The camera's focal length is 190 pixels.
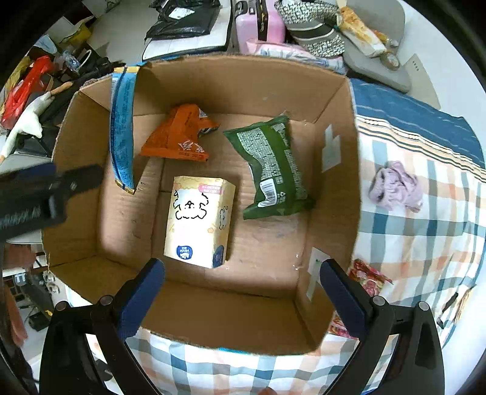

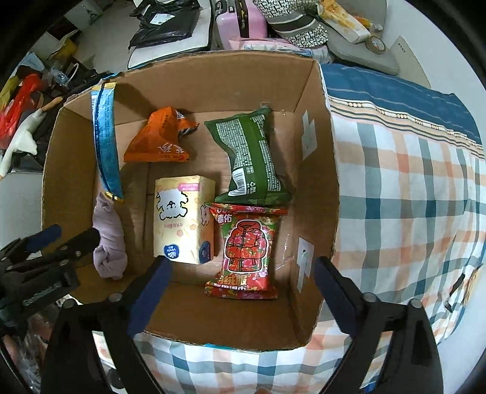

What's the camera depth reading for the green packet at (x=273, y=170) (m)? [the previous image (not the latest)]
0.175 m
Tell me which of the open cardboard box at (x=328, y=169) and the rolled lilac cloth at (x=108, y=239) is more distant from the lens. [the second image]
the rolled lilac cloth
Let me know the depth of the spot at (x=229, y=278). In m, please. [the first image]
0.223 m
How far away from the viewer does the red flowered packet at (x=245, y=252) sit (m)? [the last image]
0.194 m
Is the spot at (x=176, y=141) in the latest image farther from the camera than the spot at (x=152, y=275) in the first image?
yes
